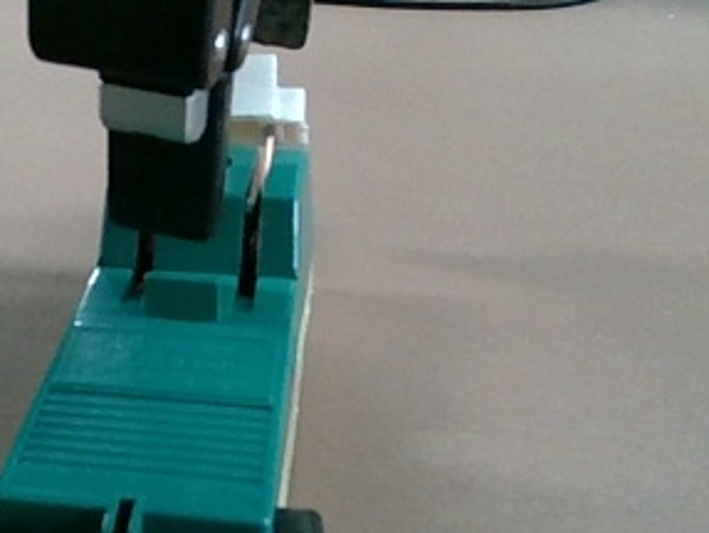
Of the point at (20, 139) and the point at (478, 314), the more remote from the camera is the point at (20, 139).
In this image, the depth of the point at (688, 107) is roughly 41.7 cm.
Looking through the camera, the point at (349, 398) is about 21.7 cm away.
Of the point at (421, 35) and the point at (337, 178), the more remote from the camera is the point at (421, 35).
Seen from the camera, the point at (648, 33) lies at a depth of 52.0 cm.
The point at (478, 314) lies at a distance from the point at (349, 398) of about 5.2 cm.
